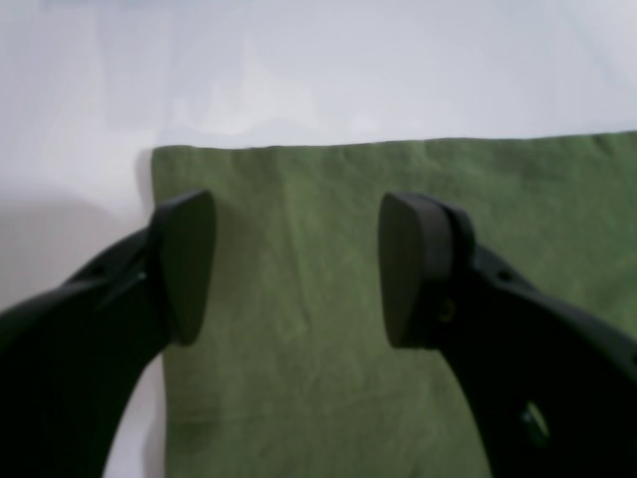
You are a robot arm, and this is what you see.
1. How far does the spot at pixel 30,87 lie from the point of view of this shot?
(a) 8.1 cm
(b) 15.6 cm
b
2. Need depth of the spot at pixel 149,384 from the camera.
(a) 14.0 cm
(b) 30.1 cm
a
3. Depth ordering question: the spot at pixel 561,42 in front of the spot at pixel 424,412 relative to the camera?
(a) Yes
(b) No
b
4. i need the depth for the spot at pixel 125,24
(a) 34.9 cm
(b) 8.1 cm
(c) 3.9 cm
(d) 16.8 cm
d
